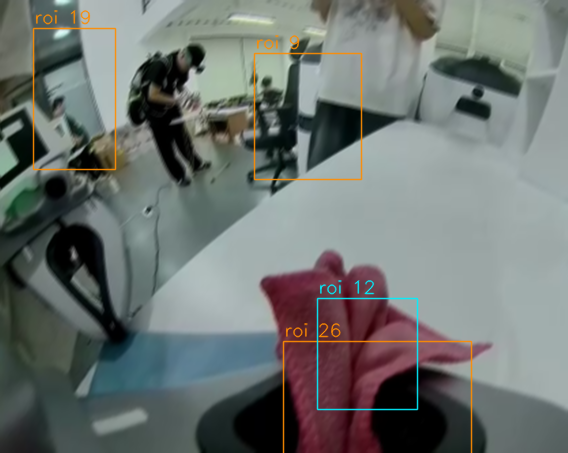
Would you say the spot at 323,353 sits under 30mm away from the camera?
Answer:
Nope.
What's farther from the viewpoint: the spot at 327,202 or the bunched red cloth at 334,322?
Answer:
The spot at 327,202.
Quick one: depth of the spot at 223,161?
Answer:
2648mm.
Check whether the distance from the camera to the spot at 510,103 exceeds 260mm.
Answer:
Yep.
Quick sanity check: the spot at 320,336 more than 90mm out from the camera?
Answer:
Nope.
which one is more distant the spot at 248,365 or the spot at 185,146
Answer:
The spot at 185,146.
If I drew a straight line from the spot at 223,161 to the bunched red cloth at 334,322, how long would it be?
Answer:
2822mm.
